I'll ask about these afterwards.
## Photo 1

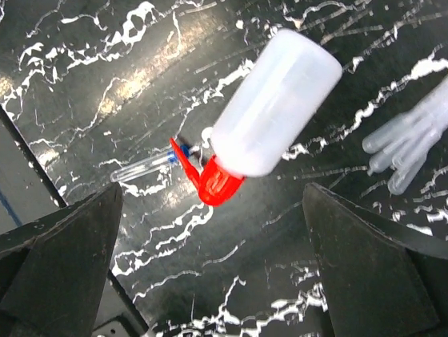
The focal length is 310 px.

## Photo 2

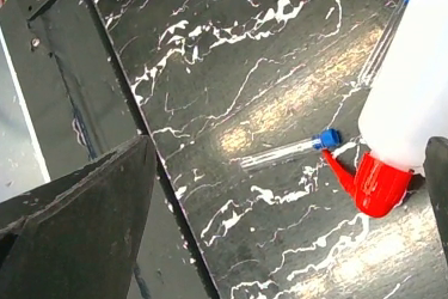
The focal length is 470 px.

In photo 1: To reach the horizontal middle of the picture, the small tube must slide left.
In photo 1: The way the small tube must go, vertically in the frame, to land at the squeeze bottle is up.
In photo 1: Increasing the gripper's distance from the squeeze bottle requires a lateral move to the left.
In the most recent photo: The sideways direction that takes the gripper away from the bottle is left.
